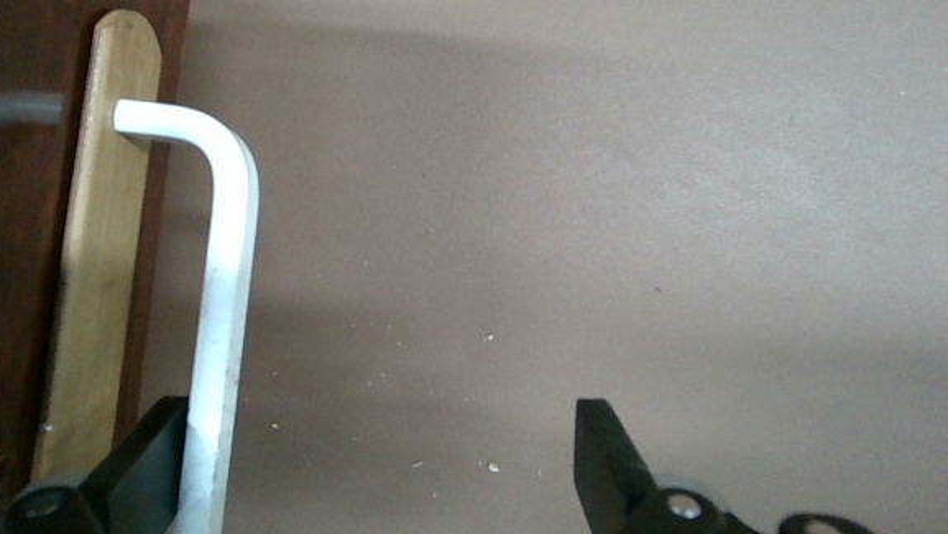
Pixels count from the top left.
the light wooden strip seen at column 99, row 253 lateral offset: 6.5cm left
